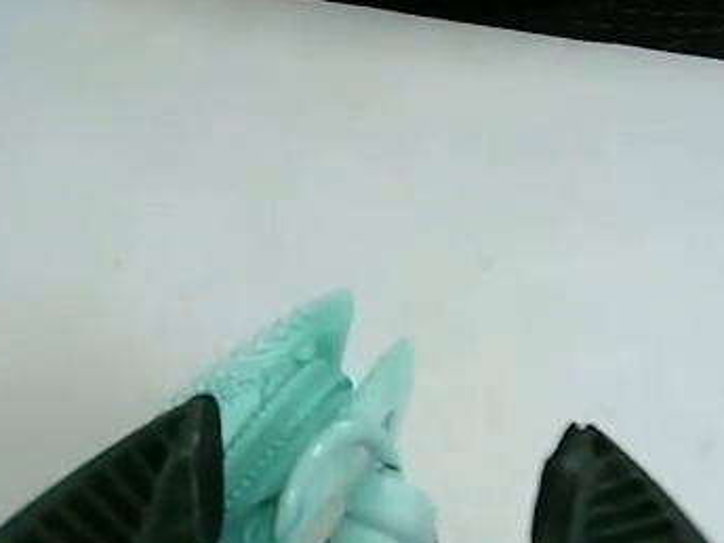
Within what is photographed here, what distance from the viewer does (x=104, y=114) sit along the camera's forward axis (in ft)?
1.209

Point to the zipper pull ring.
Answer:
(314, 520)

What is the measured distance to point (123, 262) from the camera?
33.7 cm

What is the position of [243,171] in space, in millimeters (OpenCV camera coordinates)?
(-44, -37, 355)

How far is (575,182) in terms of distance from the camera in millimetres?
351

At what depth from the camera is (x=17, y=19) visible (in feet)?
1.286

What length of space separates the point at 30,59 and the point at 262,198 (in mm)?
121

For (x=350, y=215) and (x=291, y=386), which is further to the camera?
(x=350, y=215)

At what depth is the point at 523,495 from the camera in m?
0.299

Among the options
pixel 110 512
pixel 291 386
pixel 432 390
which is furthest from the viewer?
pixel 432 390

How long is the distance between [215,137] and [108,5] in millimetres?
86

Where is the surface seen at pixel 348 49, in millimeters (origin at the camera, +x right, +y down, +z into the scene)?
(-6, -88, 381)

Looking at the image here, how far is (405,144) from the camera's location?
360 mm

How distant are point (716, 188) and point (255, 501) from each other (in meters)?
0.258

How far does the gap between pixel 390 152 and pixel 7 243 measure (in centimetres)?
14.6

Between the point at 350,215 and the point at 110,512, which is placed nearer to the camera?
the point at 110,512

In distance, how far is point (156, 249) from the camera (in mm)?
340

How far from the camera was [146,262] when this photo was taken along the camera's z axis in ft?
1.107
